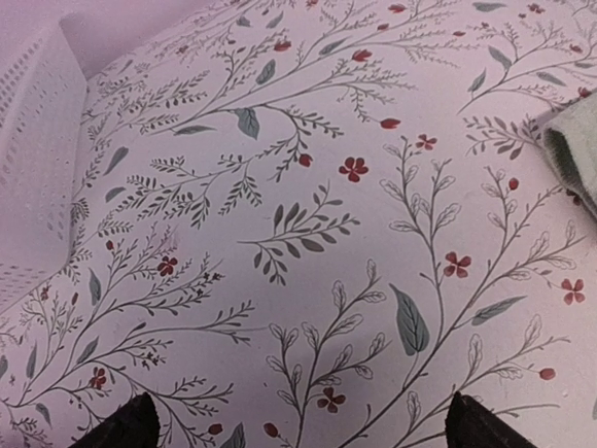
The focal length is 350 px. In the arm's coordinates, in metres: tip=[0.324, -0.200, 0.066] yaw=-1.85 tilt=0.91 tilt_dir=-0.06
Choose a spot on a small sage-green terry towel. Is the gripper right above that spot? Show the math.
Small sage-green terry towel: pixel (589, 139)
Spot straight below the gripper: (339, 410)
Offset right in the picture ≈ 0.146 m
Offset up in the picture ≈ 0.114 m
Picture right, in the arm's axes = (cos(yaw), sin(yaw)) = (cos(-1.85), sin(-1.85)) = (-0.276, -0.961)
Picture up, in the arm's axes = (-sin(yaw), cos(yaw)) = (0.961, -0.276)
Move = offset right * picture right + offset up * picture up = 0.146 * (-0.276, -0.961) + 0.114 * (0.961, -0.276) = (0.069, -0.172) m
New position = tip + move = (0.324, -0.200) + (0.069, -0.172) = (0.393, -0.372) m
Distance to move = sqrt(0.069^2 + (-0.172)^2) = 0.185 m
Lined up (within 0.02 m)? 0.185 >= 0.02, so no
